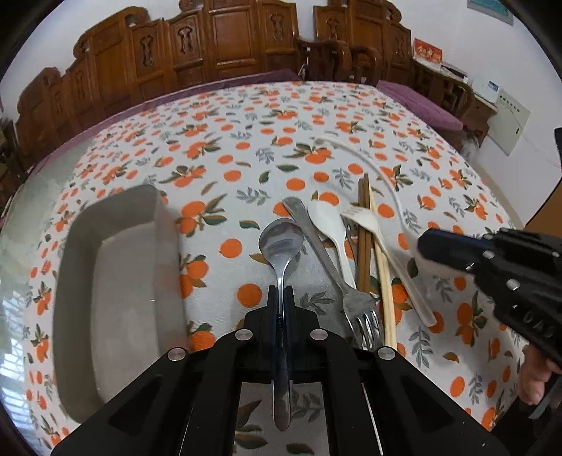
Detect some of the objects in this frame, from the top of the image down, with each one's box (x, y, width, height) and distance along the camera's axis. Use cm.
- purple seat cushion: [376, 80, 87, 51]; 66.9 cm
- wooden chopstick: [361, 173, 11, 120]; 23.2 cm
- wooden chopstick: [357, 179, 14, 113]; 18.6 cm
- wooden chopstick: [368, 186, 29, 163]; 15.7 cm
- metal fork: [283, 197, 101, 154]; 14.3 cm
- white plastic spoon: [308, 200, 48, 89]; 20.0 cm
- white plastic fork: [341, 206, 96, 121]; 19.2 cm
- metal fork: [342, 217, 16, 58]; 20.9 cm

